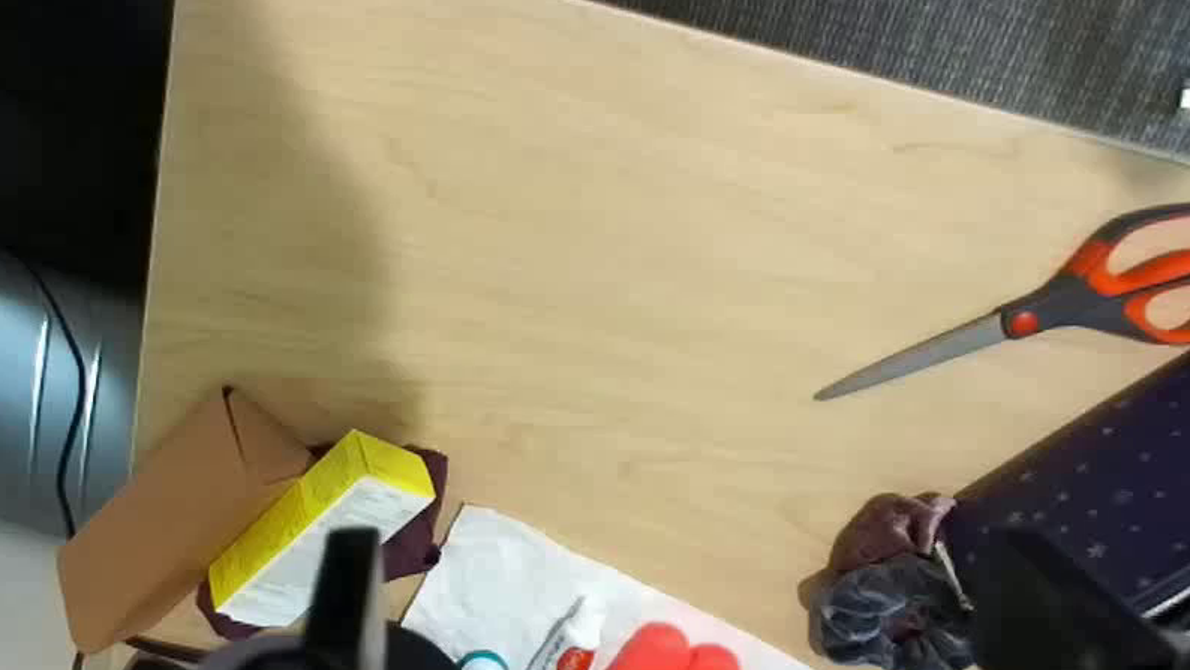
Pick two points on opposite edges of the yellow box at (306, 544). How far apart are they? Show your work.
Physical size ≈ 13.7 cm
Opposite edges: (230, 615), (407, 451)
Size in the image = sqrt((407 - 230)^2 + (615 - 451)^2) = 241 px
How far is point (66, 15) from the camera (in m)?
1.024
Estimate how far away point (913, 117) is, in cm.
51.9
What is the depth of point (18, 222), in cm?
111.5
